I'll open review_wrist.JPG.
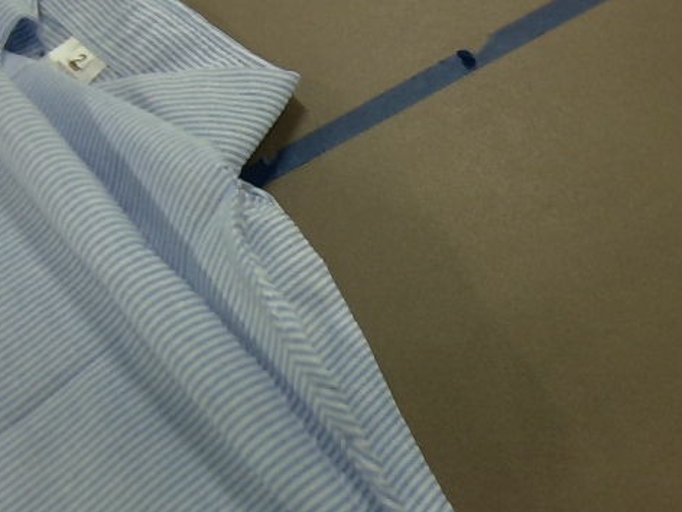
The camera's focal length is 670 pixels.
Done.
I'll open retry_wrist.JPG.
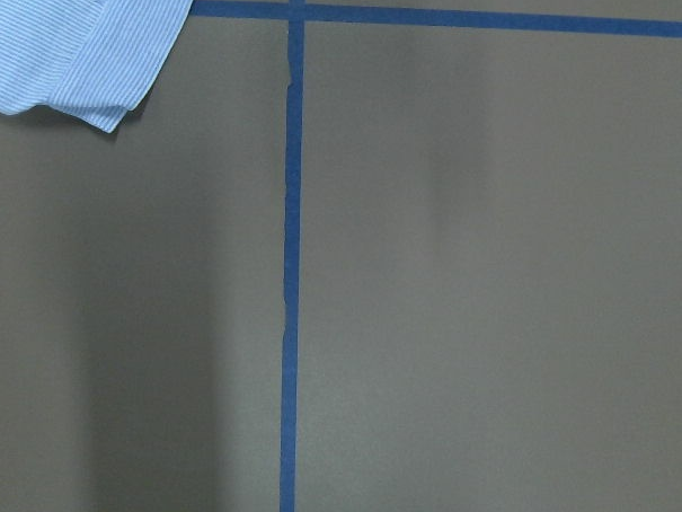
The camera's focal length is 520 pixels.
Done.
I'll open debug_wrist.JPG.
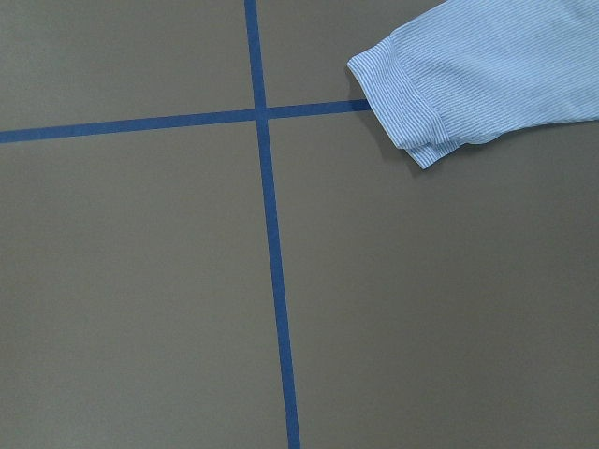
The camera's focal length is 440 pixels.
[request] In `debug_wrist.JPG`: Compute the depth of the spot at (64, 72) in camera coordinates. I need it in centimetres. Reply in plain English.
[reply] Seen from the camera, the spot at (64, 72) lies at a depth of 36.9 cm.
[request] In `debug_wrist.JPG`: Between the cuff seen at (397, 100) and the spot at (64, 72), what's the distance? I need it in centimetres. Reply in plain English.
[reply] The real-world distance between the cuff seen at (397, 100) and the spot at (64, 72) is approximately 28.5 cm.
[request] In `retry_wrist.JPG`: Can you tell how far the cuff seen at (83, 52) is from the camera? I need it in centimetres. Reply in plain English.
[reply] The distance between the lens and the cuff seen at (83, 52) is 31.9 cm.
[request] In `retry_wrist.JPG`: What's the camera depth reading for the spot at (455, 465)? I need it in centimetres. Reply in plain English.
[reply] The distance from the camera to the spot at (455, 465) is 35.2 cm.
